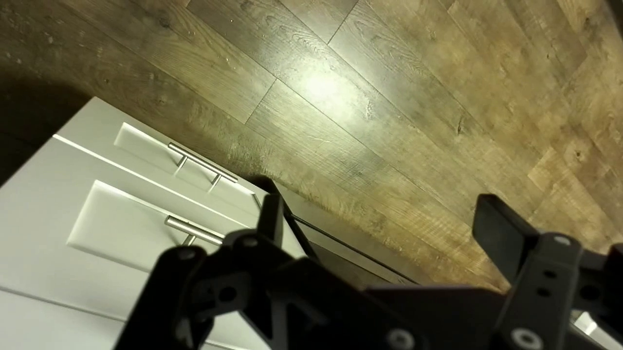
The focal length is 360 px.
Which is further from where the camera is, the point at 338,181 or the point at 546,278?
the point at 338,181

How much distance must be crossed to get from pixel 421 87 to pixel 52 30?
0.92 meters

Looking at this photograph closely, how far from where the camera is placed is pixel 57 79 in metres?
0.74

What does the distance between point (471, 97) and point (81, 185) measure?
1.09 meters

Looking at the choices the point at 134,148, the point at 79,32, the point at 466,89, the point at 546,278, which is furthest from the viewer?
the point at 466,89

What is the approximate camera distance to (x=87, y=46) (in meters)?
0.74

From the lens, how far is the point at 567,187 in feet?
4.86

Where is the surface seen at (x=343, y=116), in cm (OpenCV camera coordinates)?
(8.6, -16.9, 101.5)

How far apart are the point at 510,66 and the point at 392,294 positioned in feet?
4.21

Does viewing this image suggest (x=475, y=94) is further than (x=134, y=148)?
Yes

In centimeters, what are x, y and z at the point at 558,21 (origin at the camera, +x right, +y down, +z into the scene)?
(79.3, -50.0, 115.5)

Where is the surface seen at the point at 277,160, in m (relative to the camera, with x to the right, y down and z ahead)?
(-0.100, -0.043, 0.994)

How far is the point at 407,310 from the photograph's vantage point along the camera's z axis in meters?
0.09

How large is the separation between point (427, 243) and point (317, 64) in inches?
31.14

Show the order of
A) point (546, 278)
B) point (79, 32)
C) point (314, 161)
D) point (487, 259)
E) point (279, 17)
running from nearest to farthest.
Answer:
point (546, 278) < point (79, 32) < point (279, 17) < point (314, 161) < point (487, 259)

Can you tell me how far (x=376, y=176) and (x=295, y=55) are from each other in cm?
45.6

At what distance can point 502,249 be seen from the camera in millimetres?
138

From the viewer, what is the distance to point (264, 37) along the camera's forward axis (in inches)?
33.88

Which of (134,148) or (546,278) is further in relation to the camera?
(134,148)

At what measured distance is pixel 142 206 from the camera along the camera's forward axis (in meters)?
0.48

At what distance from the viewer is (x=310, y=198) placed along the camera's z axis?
1.08 meters

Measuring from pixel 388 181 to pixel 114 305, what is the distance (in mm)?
931

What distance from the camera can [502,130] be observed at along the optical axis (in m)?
1.24
